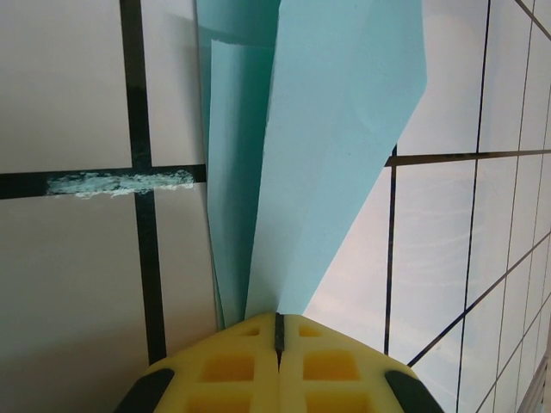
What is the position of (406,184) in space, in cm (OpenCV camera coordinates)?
(5.6, -1.0, 14.4)

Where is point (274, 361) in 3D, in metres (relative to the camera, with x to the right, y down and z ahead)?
(0.000, 0.030, 0.067)

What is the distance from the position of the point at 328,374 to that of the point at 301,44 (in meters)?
0.077

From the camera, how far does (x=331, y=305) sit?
11.7cm

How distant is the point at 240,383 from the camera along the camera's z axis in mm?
60

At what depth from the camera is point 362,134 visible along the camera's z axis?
0.373 ft

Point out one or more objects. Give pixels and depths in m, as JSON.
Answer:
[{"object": "paper plane", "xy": [327, 129], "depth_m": 0.095}]

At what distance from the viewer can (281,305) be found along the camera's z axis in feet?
0.316

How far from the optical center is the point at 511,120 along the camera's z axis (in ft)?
0.798

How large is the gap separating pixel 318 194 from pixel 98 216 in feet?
0.191

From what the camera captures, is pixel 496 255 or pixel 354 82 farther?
pixel 496 255

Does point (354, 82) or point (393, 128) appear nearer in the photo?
point (354, 82)

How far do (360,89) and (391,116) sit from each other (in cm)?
2.3

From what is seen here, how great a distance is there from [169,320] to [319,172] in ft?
0.177

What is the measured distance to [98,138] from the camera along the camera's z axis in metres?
0.061

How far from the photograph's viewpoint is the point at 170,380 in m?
0.061

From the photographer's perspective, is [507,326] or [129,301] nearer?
[129,301]

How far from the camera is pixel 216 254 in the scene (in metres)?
0.081
